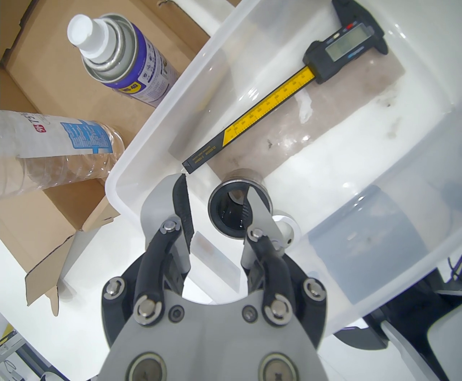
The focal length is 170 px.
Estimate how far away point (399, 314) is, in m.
0.489
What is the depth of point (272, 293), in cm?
6.5
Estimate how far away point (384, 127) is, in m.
0.166
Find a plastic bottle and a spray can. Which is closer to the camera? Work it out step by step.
Plastic bottle: at (44, 151), depth ≈ 12.4 cm
Spray can: at (117, 56), depth ≈ 9.6 cm
Depths: 9.6 < 12.4
Closer: spray can
